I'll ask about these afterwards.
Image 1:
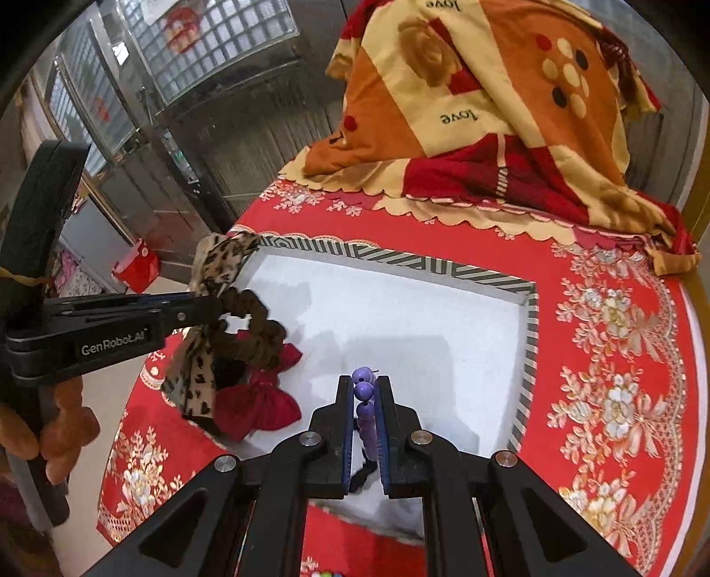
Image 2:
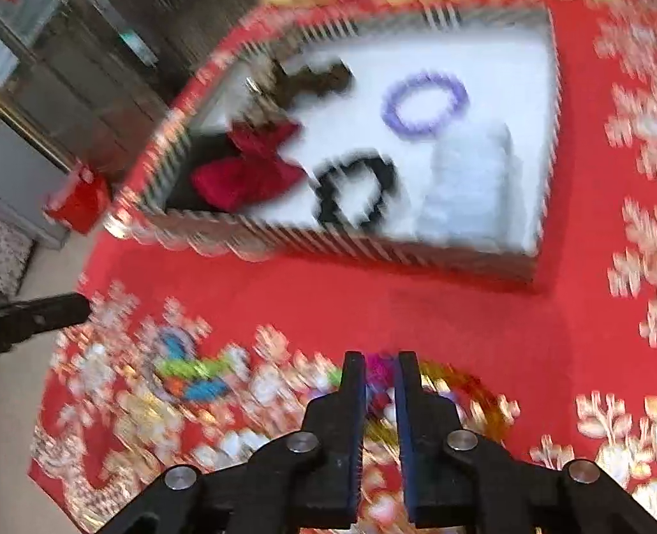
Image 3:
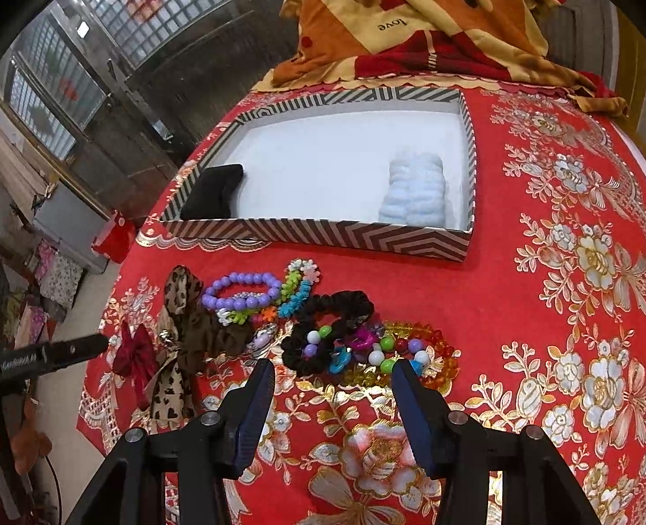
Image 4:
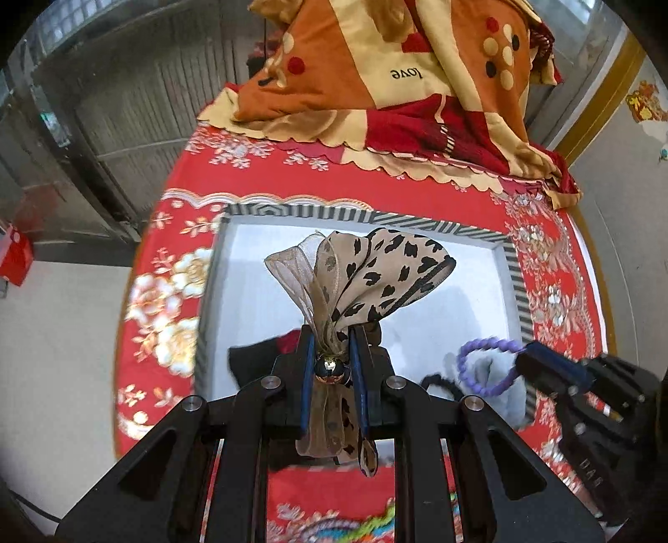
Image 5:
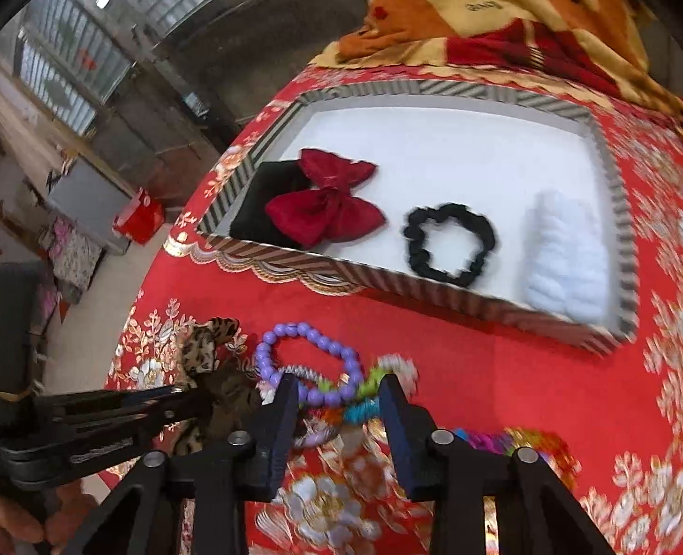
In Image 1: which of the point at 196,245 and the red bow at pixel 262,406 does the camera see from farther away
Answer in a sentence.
Seen from the camera, of the point at 196,245 and the red bow at pixel 262,406 the further one is the point at 196,245.
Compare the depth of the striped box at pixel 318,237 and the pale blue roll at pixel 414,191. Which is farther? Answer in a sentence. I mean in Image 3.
Between the striped box at pixel 318,237 and the pale blue roll at pixel 414,191, the object deeper in the scene is the striped box.
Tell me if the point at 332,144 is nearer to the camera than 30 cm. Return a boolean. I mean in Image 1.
false
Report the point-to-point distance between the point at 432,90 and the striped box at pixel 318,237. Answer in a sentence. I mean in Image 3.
The straight-line distance between the point at 432,90 and the striped box at pixel 318,237 is 23.8 cm.
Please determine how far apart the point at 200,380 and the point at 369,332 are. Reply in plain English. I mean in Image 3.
Straight-line distance, the point at 200,380 to the point at 369,332: 15.0 cm.
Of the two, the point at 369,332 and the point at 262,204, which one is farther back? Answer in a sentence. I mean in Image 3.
Of the two, the point at 369,332 and the point at 262,204, the farther is the point at 262,204.
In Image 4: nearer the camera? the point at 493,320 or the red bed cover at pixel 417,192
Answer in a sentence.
Of the red bed cover at pixel 417,192 and the point at 493,320, the one nearer the lens is the point at 493,320.
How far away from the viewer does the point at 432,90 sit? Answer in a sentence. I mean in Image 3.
As far as I can tell, the point at 432,90 is 26.0 cm from the camera.
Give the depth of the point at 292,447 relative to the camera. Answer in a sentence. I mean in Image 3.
From where the picture was taken, the point at 292,447 is about 14.9 cm away.
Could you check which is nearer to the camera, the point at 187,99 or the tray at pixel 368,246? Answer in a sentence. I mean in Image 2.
Weighing the point at 187,99 against the tray at pixel 368,246 for camera distance, the nearer is the tray at pixel 368,246.
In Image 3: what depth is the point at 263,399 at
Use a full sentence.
The distance between the camera and the point at 263,399 comes out to 9.2 cm.
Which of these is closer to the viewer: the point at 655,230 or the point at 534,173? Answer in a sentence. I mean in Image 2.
Depth-wise, of the point at 655,230 and the point at 534,173, the nearer is the point at 655,230.
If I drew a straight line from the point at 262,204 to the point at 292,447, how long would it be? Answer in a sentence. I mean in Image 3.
The Euclidean distance from the point at 262,204 to the point at 292,447 measures 23.0 cm.
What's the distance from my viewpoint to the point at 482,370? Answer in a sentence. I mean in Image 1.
Along the camera's viewing axis, the point at 482,370 is 21.5 cm out.
